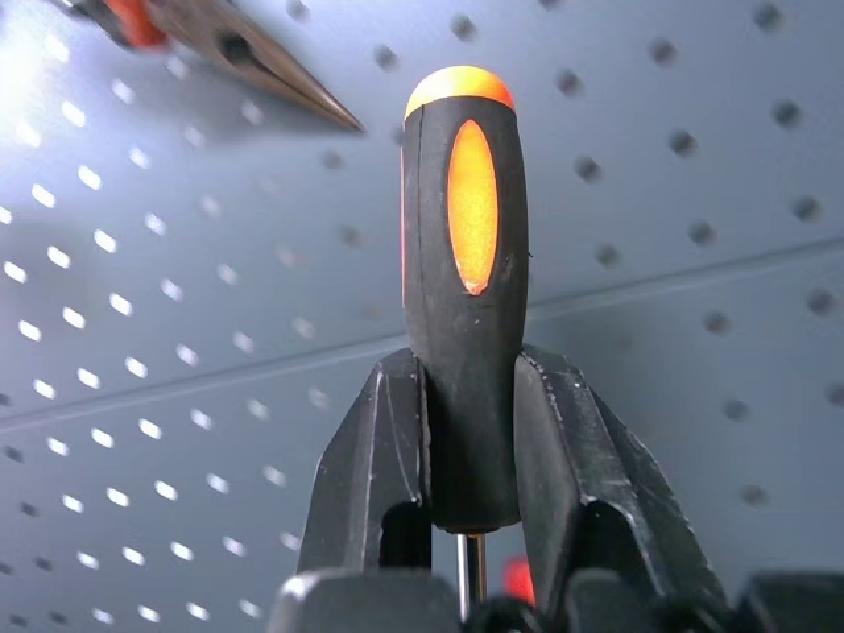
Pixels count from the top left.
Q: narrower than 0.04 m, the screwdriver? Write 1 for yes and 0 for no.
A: 1
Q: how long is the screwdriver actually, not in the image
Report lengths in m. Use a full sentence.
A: The longest visible dimension of the screwdriver is 0.095 m.
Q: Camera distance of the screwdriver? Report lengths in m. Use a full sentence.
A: Looking through the camera, the screwdriver is about 0.087 m away.
